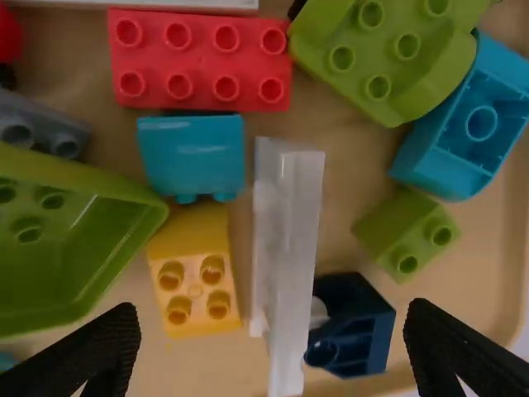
Let's figure out how wide the green block near x=410, y=227 is. Roughly is fine. Reply in plain English.
=> To grasp the green block near x=410, y=227, the gripper must open about 3 centimeters.
What is the depth value of the green block near x=410, y=227? Roughly is fine. Reply in plain English.
=> The distance from the camera to the green block near x=410, y=227 is 12 centimeters.
Please compute the straight-line distance between the yellow block near x=188, y=254 and the green block near x=410, y=227. Roughly is fine. Reply in plain English.
=> Between the yellow block near x=188, y=254 and the green block near x=410, y=227, the distance is 8 centimeters.
Depth estimate for the yellow block near x=188, y=254, please. Roughly is fine. Reply in plain English.
=> The yellow block near x=188, y=254 appears at a camera distance of 12 centimeters.
